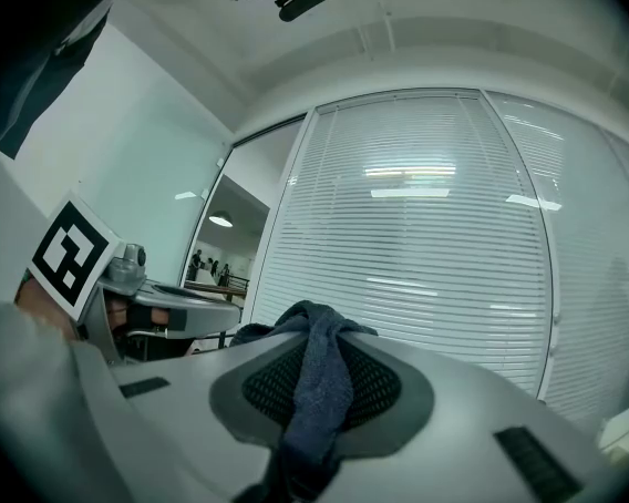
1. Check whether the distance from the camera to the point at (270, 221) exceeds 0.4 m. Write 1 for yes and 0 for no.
1
